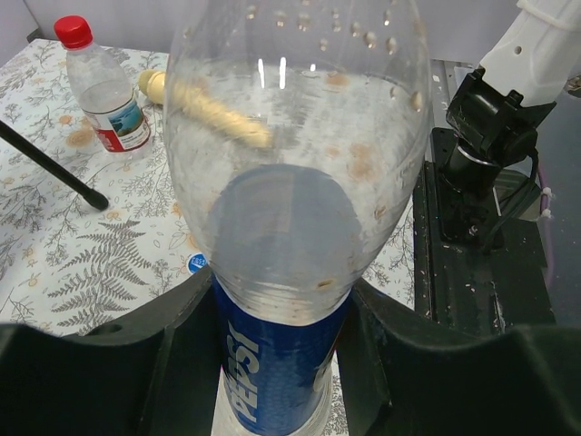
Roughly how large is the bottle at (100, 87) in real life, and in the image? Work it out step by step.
True span ≈ 17.3 cm
Opposite edges: (62, 18), (139, 156)
Span in the image = √((139 - 62)² + (156 - 18)²) = 158 px
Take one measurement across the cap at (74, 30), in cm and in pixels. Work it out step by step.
True span ≈ 3.2 cm
Opposite edges: (59, 39), (88, 24)
Span in the image = √((88 - 59)² + (39 - 24)²) = 33 px
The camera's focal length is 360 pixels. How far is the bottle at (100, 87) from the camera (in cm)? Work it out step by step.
Depth = focal length · true span / span in the image = 360 · 17.3 / 158 = 39.4 cm
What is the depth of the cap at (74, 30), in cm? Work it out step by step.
Depth = focal length · true span / span in the image = 360 · 3.2 / 33 = 34.9 cm
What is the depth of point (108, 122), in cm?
41.8
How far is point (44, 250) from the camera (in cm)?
39.7
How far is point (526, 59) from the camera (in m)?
0.31
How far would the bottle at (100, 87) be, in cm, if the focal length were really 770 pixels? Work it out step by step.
Depth = focal length · true span / span in the image = 770 · 17.3 / 158 = 84.3 cm
